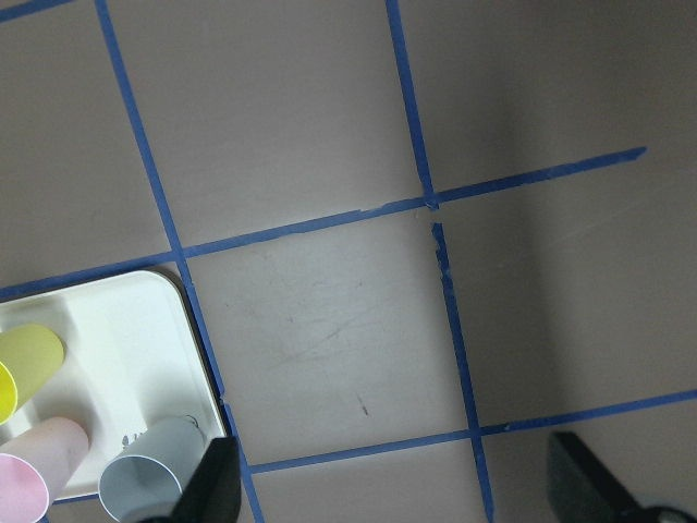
distance from camera to pixel [530, 342]? Use a full sentence. Answer: Seen from the camera, pixel [530, 342] lies at a depth of 18.7 inches.
What depth does the camera see pixel [496, 454] at? Use a full sentence. Answer: Pixel [496, 454] lies at roughly 19.9 inches from the camera.
Give the depth of pixel [260, 389] relative to the camera. Use a full sentence. Answer: Pixel [260, 389] sits 19.8 inches from the camera.
camera to pixel [167, 174] distance pls
Use a full sentence. Answer: The distance between the lens and pixel [167, 174] is 18.0 inches.
Find the depth of pixel [139, 44]. Use a full sentence. Answer: By my estimate, pixel [139, 44] is 17.0 inches from the camera.
Q: distance between pixel [530, 342] and pixel [260, 389]? Use a full sentence. Answer: Going straight from pixel [530, 342] to pixel [260, 389] covers 10.5 inches.
Work out how far pixel [87, 167] is from the camera's viewpoint. Use a full sentence. Answer: The estimated depth of pixel [87, 167] from the camera is 18.1 inches.
